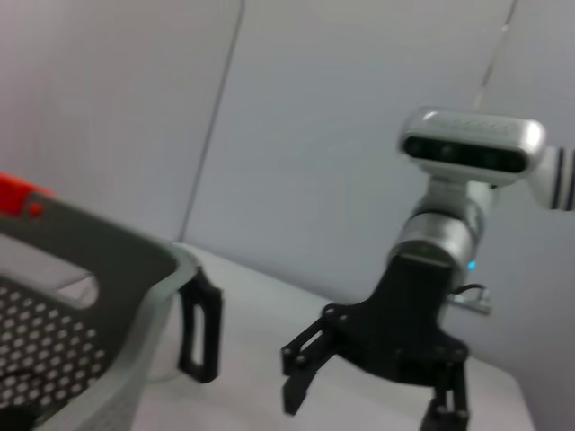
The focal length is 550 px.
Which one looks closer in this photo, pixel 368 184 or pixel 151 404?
pixel 151 404

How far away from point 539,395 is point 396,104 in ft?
1.732

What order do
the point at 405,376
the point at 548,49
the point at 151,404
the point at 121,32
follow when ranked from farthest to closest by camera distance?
1. the point at 548,49
2. the point at 121,32
3. the point at 151,404
4. the point at 405,376

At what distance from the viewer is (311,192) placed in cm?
91.1

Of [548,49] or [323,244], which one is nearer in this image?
[548,49]

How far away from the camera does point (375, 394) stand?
0.656m

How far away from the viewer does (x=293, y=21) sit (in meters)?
0.866

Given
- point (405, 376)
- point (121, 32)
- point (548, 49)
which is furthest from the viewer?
point (548, 49)

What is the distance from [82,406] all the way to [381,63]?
29.23 inches

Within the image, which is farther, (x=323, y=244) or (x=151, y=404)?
(x=323, y=244)

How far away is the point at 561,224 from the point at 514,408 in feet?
0.941

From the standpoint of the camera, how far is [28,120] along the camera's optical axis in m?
0.518

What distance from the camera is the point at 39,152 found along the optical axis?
0.550 m

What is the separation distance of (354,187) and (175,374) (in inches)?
17.96

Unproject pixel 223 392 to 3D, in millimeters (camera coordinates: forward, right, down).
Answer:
(557, -59, 176)

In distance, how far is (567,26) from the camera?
0.795 metres

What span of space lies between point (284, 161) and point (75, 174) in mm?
378

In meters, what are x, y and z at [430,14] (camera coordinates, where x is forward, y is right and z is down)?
(0.825, 0.222, -0.306)

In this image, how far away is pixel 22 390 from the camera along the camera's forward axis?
1.232ft

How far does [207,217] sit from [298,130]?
223 mm

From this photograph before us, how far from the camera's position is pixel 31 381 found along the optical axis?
1.221 ft

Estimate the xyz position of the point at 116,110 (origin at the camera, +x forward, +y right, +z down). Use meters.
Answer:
(0.656, -0.197, -0.129)

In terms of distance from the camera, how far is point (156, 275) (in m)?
0.330
